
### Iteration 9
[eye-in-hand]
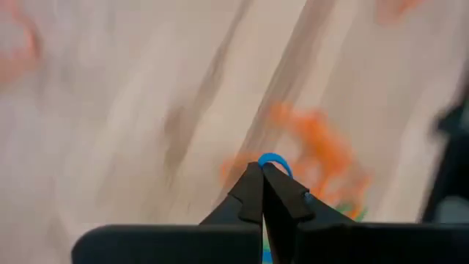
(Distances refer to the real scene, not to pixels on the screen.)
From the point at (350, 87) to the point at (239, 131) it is 10.7 centimeters.
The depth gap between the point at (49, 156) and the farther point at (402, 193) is 6.5 centimeters.

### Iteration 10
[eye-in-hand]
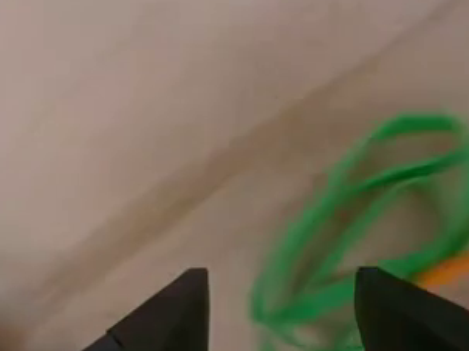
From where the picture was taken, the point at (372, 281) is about 9.6 centimeters away.

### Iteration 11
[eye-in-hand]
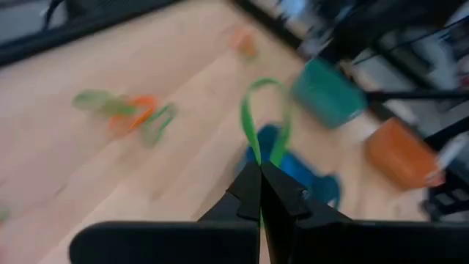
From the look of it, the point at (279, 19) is 68.3 centimeters from the camera.
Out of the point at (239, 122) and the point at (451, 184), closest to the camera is the point at (239, 122).
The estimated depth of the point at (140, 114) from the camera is 34.1 centimeters.

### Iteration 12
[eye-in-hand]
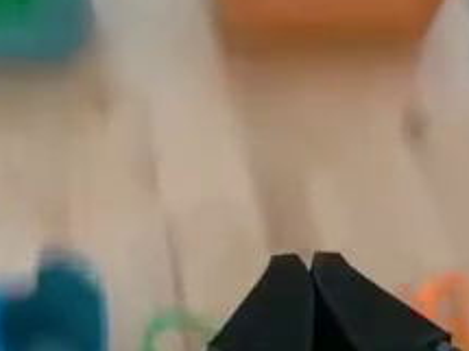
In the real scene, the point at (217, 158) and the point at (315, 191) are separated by 5.6 centimeters, point to point.
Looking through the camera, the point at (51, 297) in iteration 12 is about 27.9 centimeters away.
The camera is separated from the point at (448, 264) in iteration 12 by 34.4 centimeters.
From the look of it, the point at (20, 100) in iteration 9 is 14.8 centimeters from the camera.
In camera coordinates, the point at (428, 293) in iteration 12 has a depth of 33.1 centimeters.
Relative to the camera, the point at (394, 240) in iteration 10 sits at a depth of 13.8 centimeters.
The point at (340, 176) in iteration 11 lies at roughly 45.6 centimeters from the camera.
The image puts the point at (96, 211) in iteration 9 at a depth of 15.6 centimeters.
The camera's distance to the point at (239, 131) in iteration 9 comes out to 18.1 centimeters.
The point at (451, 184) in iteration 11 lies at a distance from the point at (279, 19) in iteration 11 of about 67.7 centimeters.
